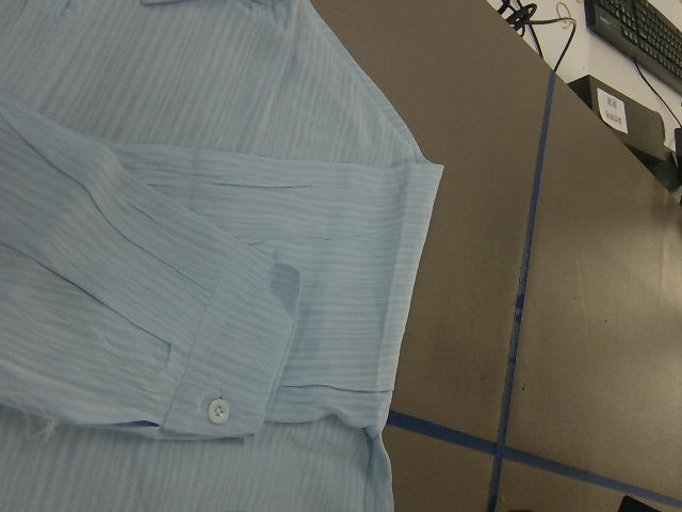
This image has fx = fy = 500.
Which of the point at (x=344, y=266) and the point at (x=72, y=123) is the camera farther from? The farther one is the point at (x=344, y=266).
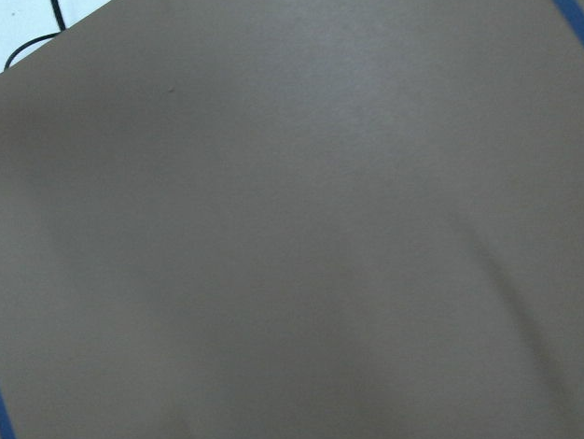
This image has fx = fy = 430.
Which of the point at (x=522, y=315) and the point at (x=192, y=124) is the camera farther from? The farther one is the point at (x=192, y=124).
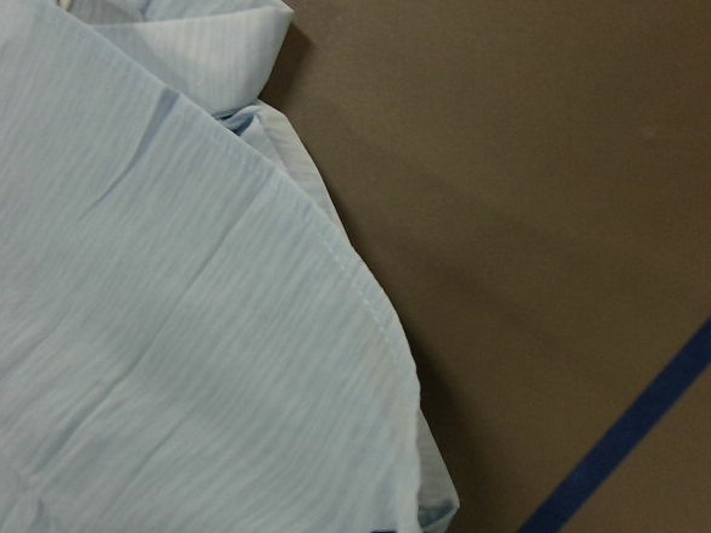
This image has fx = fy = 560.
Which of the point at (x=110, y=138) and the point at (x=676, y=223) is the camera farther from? The farther one is the point at (x=110, y=138).
